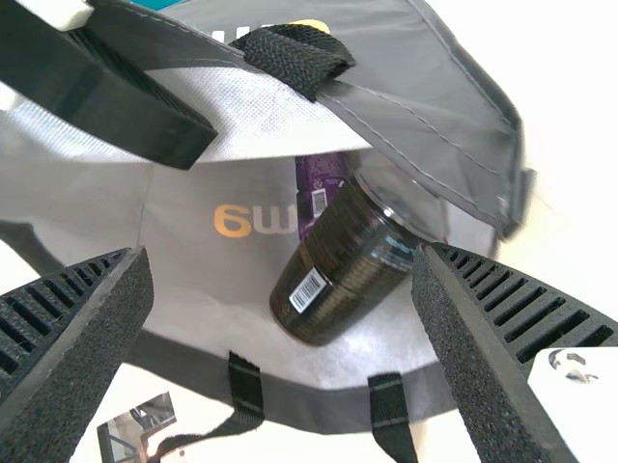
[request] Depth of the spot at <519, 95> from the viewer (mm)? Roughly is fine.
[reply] 328 mm
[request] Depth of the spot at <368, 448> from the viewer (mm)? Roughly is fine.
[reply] 267 mm
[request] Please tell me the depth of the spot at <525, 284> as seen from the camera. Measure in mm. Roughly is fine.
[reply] 85 mm
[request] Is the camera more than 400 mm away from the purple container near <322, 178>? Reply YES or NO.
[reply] NO
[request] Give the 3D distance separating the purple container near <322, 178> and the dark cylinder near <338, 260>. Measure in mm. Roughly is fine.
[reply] 107 mm
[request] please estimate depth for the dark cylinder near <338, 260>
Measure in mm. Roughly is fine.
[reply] 245 mm
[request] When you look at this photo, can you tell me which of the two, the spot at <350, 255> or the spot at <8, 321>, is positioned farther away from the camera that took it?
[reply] The spot at <350, 255>
